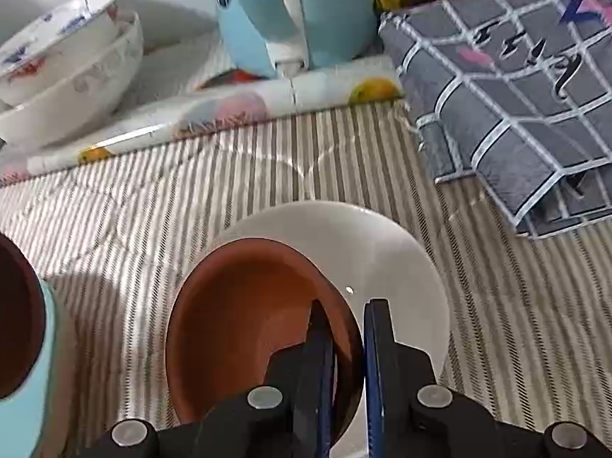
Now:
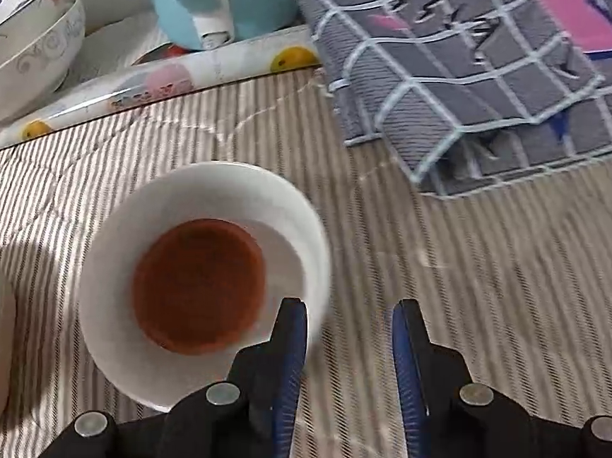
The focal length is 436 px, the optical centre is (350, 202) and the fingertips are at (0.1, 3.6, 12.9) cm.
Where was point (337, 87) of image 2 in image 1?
[425, 122]
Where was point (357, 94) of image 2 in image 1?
[448, 130]
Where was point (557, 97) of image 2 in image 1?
out of view
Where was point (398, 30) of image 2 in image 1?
[486, 66]
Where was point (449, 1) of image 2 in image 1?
[531, 36]
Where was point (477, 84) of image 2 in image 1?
[564, 123]
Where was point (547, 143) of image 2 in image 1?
out of view
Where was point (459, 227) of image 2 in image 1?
[550, 266]
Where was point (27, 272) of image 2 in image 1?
[88, 302]
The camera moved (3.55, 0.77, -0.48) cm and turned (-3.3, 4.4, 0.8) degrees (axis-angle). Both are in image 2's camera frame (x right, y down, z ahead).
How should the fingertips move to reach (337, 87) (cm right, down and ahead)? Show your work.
Match in image 1: (425, 122)
Lens distortion: small
Corrected for the turn = (425, 122) rotated by (3.3, -4.4, -0.8) degrees = (390, 96)
Disparity in x = 390 - 337 = 53 px
Pixels from centre = 390 - 350 = 40 px
Depth = (focal length · move right - pixels from centre · move ahead) / disparity = (436 · 3.55 - 40 · (-0.48)) / 53 = (1547.8 - (-19.2)) / 53 = 1567 / 53 = 29.6 cm
Right of the camera ≈ -0.9 cm
Down from the camera ≈ -8.0 cm
Offset = (right, down, depth) - fingertips = (-0.9, -8.0, 29.6) - (0.1, 3.6, 12.9) = (-1.0, -11.6, 16.7) cm
Between the fingers? no
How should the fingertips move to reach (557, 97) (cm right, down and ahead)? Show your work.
Match in image 1: out of view, so can't triangulate
Depth ≈ 26.8 cm
Right of the camera ≈ 14.2 cm
Down from the camera ≈ -7.2 cm
Offset = (right, down, depth) - fingertips = (14.2, -7.2, 26.8) - (0.1, 3.6, 12.9) = (14.1, -10.8, 13.9) cm
Between the fingers? no
